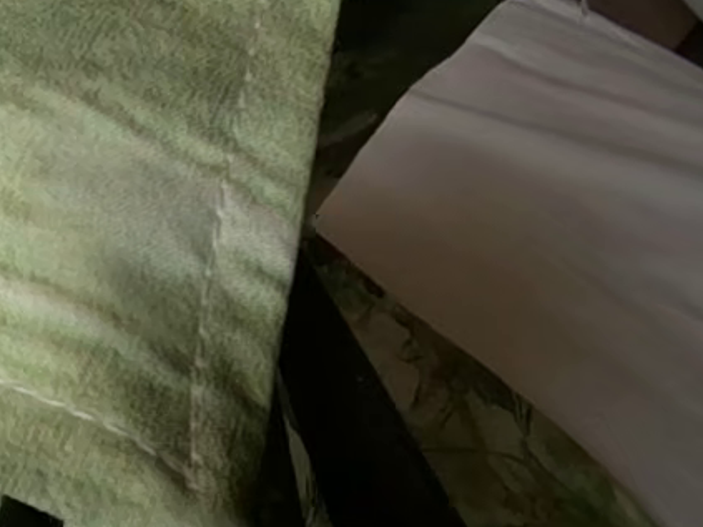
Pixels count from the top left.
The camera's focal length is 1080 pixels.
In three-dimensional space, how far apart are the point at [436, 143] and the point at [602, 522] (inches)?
8.0 inches
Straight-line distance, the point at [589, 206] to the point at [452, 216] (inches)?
2.7 inches
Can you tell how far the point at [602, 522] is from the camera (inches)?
18.5 inches
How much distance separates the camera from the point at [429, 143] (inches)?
22.5 inches
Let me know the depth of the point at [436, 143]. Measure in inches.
22.6 inches
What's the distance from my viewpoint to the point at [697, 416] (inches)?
21.0 inches
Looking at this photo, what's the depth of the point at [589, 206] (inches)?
22.5 inches
